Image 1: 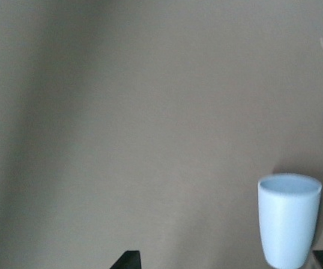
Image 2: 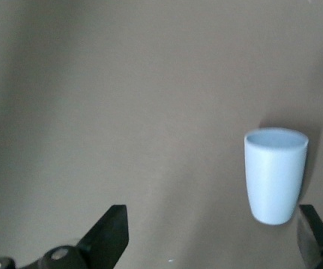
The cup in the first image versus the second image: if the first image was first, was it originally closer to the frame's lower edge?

yes

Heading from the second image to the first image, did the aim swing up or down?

up

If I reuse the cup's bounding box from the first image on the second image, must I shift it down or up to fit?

up

